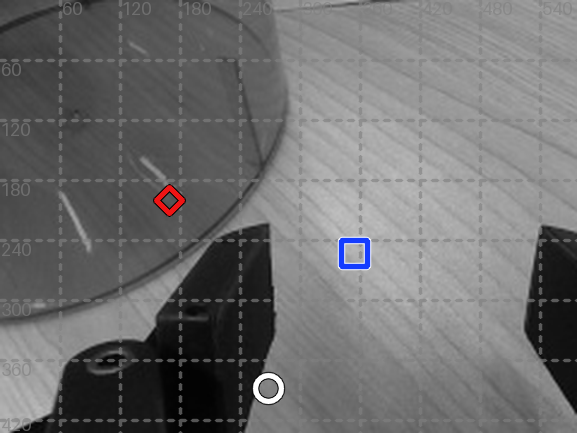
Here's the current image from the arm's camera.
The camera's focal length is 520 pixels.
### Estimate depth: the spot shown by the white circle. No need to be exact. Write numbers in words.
Five inches.

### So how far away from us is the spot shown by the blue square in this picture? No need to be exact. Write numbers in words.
Five inches.

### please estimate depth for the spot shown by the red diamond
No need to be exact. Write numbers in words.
Six inches.

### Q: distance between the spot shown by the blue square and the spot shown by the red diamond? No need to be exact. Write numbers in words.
Two inches.

